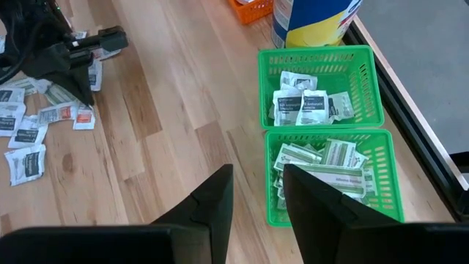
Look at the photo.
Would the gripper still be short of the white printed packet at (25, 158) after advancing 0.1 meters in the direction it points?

yes

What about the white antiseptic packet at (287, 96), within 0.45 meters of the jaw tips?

yes

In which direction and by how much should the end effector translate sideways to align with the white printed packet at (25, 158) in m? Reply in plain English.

The left/right gap between the gripper fingers and the white printed packet at (25, 158) measures 0.338 meters left.

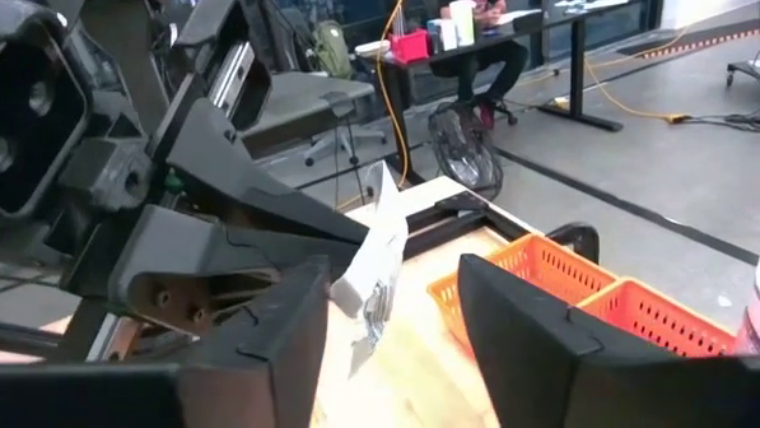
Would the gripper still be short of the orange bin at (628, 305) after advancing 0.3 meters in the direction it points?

no

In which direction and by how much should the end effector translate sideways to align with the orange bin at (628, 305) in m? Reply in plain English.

The left/right gap between the gripper fingers and the orange bin at (628, 305) measures 0.240 meters right.

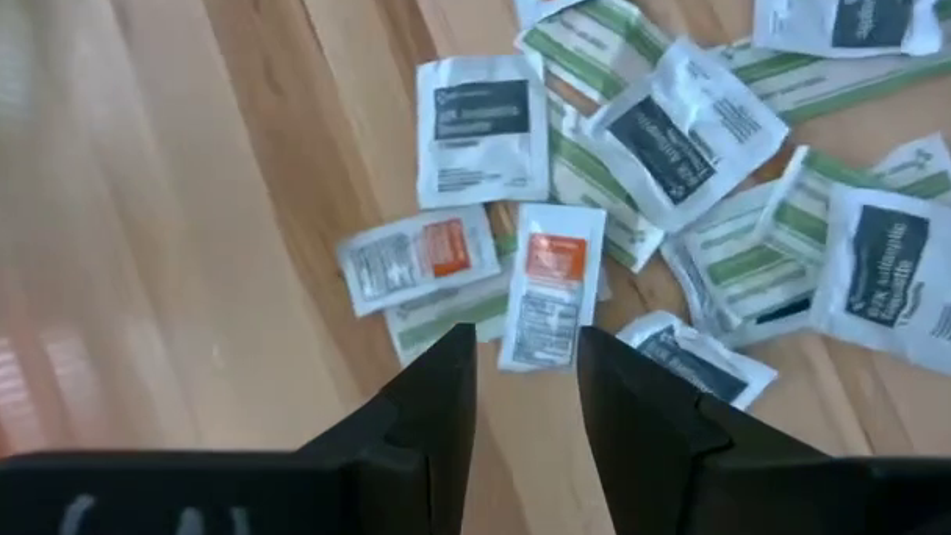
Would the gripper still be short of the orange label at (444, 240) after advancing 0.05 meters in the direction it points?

yes

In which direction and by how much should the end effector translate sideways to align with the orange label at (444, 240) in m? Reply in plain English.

The left/right gap between the gripper fingers and the orange label at (444, 240) measures 0.028 meters left.

